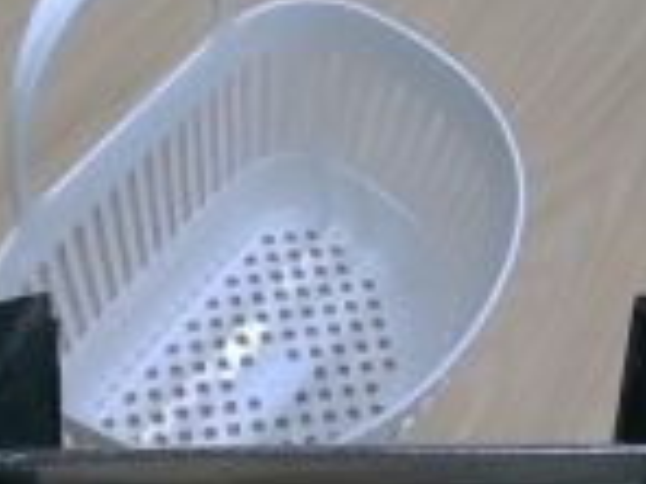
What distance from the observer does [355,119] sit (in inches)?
13.17

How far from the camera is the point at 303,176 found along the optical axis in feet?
1.194

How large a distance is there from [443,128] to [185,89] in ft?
0.273

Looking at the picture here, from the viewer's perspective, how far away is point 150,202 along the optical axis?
0.994 feet

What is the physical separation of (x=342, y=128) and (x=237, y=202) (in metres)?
0.049

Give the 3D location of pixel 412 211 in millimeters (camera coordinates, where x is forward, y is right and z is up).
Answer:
(341, 31, 10)

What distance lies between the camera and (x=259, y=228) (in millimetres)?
371

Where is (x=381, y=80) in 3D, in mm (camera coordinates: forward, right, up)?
(316, 18, 52)

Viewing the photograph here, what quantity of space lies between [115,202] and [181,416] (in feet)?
0.280

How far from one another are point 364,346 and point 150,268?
84 millimetres

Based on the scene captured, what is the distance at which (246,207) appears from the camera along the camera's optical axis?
1.189 ft

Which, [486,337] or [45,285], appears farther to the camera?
[486,337]

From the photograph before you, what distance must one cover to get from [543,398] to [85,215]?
0.587ft

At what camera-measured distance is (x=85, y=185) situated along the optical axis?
10.32 inches

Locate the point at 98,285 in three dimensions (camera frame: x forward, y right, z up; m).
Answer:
(0.297, -0.072, -0.014)

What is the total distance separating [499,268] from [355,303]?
0.107 meters

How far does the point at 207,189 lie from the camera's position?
33.5 cm

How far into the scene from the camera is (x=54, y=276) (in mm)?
268

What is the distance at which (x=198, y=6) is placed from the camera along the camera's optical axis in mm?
444
